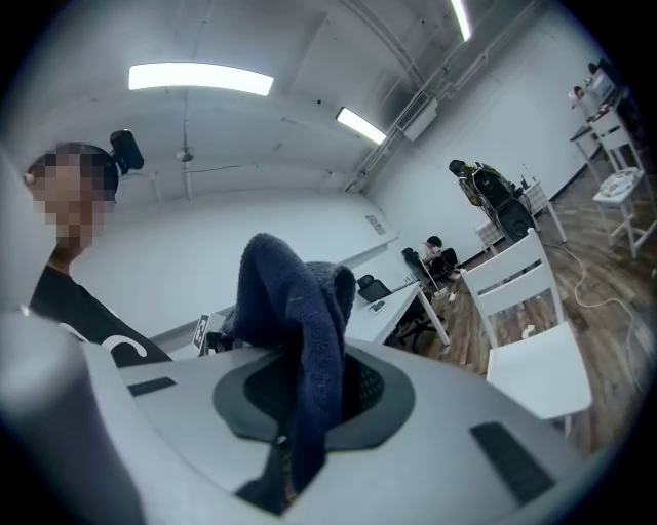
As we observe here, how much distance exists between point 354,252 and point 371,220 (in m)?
1.30

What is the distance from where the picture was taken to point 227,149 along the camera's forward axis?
1.55 m

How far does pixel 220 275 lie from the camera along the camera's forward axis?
1.42 metres

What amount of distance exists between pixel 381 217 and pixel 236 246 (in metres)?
3.39

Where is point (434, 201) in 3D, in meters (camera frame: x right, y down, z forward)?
(2.468, -1.335, 2.832)

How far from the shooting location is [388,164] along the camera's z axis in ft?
10.83

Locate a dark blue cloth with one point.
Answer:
(295, 318)

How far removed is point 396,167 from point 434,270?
8.287ft

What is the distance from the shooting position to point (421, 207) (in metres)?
3.09

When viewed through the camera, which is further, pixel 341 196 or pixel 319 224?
pixel 341 196

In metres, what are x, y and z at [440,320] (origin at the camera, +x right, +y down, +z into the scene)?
(1.578, 0.767, 1.694)

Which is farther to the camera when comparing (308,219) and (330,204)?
(330,204)

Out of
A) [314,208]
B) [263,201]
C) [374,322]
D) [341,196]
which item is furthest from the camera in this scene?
[341,196]

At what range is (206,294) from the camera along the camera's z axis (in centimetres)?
127.8

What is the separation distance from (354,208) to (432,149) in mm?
2211

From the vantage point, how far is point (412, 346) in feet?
4.99

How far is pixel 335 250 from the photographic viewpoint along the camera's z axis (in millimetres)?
2360

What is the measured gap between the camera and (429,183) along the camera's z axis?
278.2 centimetres
